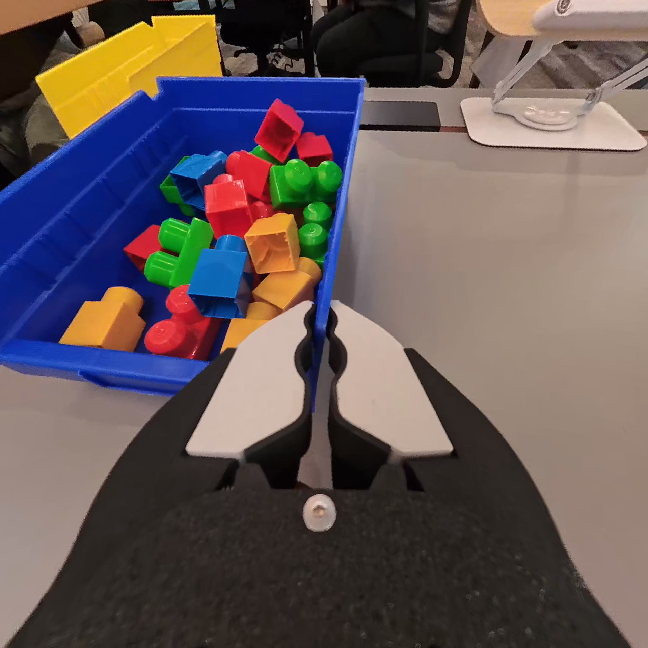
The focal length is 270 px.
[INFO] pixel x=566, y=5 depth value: 0.25 meters.
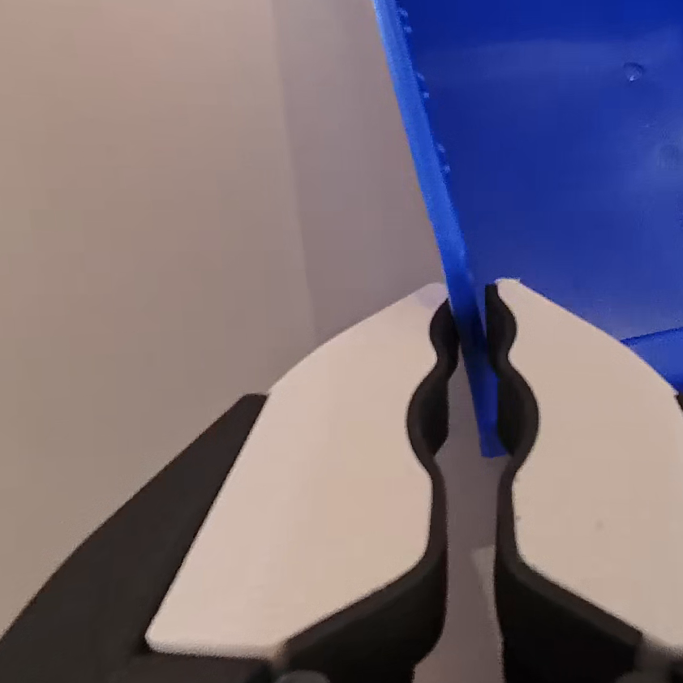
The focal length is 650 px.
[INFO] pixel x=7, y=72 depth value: 0.29 meters.
